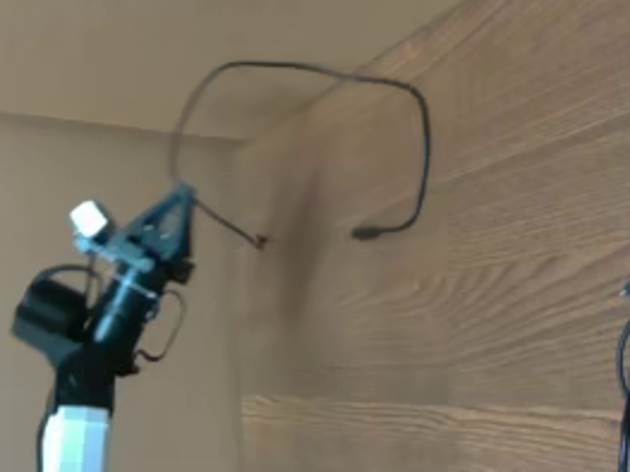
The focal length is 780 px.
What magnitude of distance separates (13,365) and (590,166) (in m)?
0.765

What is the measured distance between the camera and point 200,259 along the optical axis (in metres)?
1.161

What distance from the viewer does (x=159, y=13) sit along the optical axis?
2.393 feet

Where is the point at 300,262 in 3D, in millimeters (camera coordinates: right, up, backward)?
(-20, -33, -1014)

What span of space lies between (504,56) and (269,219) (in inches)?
19.41

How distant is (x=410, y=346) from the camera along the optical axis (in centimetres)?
80.2

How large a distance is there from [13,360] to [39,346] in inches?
10.53

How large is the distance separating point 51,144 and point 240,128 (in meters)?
0.263

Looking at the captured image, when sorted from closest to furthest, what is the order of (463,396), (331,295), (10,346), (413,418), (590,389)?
(590,389) < (463,396) < (413,418) < (331,295) < (10,346)

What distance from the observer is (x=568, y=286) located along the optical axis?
620mm

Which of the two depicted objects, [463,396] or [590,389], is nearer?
[590,389]

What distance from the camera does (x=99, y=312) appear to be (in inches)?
30.99

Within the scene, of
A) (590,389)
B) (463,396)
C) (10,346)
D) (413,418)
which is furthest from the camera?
(10,346)

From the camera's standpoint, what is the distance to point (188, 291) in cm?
114.7

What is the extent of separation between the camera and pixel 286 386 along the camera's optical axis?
1.039m

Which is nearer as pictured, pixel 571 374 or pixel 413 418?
pixel 571 374

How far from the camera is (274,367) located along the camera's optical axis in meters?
1.078

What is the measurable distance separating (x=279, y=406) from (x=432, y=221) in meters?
0.408

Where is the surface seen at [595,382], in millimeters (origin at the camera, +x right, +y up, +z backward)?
(208, -108, -596)

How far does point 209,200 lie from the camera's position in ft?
3.802

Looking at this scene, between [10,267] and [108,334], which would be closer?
[108,334]

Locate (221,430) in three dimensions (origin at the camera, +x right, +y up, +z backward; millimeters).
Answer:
(-137, -281, -1153)

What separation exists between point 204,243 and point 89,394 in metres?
0.461
